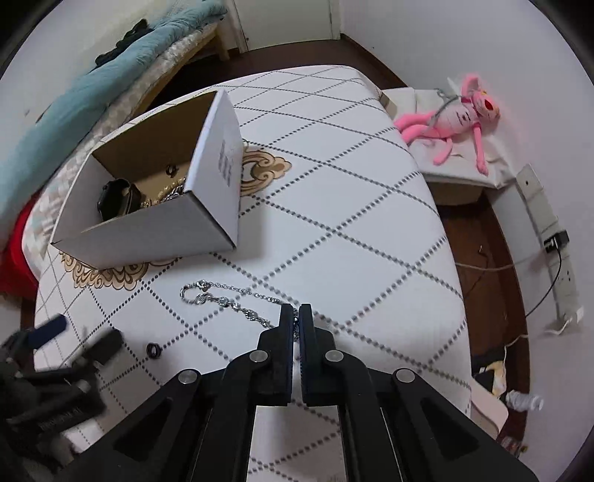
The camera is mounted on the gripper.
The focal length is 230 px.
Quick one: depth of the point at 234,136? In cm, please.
17.5
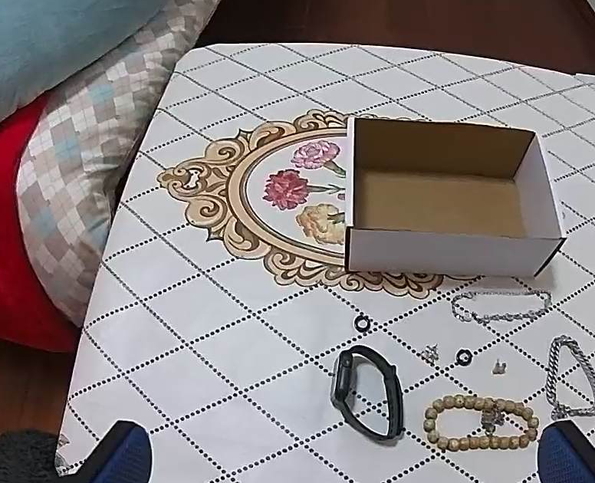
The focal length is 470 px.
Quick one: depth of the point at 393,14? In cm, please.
135.4
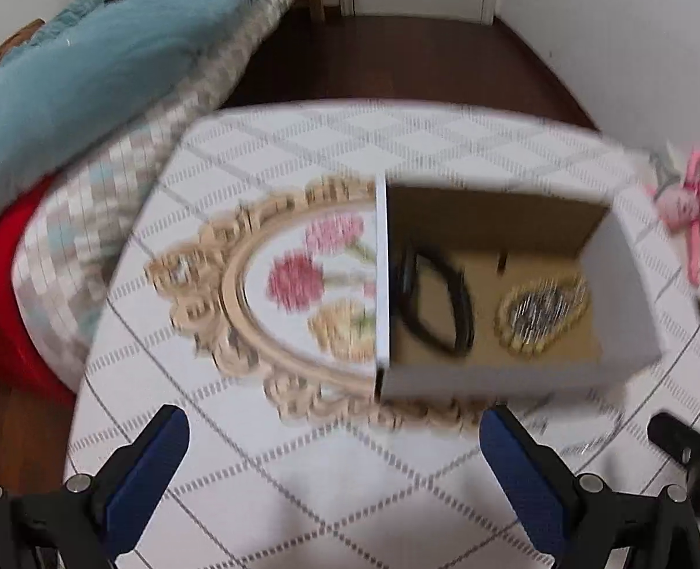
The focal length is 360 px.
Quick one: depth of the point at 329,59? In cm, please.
134.9
